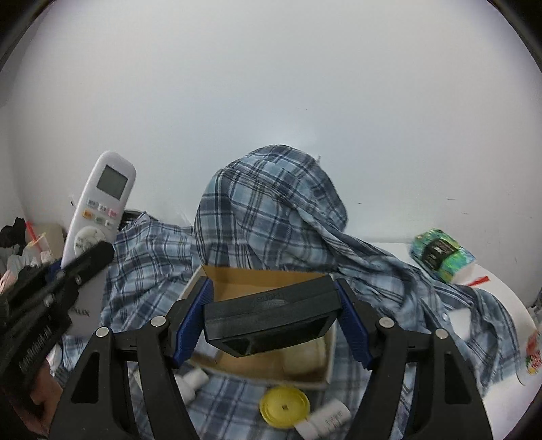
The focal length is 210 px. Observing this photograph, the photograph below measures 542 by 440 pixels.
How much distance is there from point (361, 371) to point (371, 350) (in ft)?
0.702

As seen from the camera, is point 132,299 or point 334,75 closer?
point 334,75

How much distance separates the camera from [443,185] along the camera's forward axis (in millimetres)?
346

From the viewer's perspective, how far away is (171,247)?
0.394m

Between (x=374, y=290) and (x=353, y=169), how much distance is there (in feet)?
0.781

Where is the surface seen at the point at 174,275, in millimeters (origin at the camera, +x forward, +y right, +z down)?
(387, -193, 99)

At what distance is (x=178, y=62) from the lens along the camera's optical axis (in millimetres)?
321

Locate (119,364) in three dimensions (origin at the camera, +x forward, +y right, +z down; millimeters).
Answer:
(53, -60, 55)

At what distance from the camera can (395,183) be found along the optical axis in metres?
0.379

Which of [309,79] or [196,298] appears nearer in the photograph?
[196,298]

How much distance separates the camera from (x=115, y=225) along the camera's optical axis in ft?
0.414

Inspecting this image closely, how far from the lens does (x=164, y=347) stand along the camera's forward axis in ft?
0.205

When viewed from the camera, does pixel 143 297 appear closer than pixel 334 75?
No

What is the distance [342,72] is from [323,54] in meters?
0.051

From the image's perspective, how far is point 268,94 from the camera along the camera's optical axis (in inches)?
13.54

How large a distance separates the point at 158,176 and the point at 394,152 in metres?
0.559

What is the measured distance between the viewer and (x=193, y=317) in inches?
3.28
